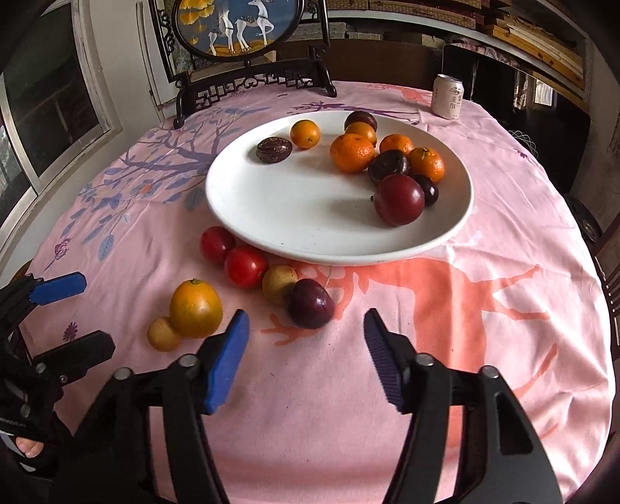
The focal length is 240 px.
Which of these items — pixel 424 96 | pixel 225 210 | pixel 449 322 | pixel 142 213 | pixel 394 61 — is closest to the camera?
pixel 449 322

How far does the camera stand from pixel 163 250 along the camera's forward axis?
197mm

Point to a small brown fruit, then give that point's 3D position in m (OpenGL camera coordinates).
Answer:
[162, 334], at (-0.092, -0.052, -0.126)

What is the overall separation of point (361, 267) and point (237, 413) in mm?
130

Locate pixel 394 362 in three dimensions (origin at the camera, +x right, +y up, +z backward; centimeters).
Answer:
(3.1, -3.9, -7.4)

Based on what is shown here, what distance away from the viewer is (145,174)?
1.023 ft

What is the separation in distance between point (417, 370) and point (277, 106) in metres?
0.488

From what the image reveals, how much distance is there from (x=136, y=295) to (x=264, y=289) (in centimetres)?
12.3

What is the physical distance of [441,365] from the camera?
0.067m

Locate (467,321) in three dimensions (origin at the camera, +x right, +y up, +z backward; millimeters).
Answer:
(109, -46, -130)

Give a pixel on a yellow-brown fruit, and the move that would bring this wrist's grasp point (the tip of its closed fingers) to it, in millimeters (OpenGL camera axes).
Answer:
(279, 282), offset (-18, 18, -16)

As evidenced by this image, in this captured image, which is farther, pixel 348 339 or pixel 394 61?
pixel 394 61

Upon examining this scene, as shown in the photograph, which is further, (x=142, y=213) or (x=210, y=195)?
(x=142, y=213)

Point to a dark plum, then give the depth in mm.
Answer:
(310, 304), 132 mm

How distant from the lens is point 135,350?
0.444ft

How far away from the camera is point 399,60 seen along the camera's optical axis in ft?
2.537

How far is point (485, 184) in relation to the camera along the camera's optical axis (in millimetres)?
217

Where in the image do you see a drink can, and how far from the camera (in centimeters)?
(448,95), 32.5 centimeters

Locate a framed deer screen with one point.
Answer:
(240, 27)

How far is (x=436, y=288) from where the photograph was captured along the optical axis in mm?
150

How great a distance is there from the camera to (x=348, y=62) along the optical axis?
2.858 ft

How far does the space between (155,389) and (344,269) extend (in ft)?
0.460

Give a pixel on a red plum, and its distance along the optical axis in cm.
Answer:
(399, 199), 16.1 cm
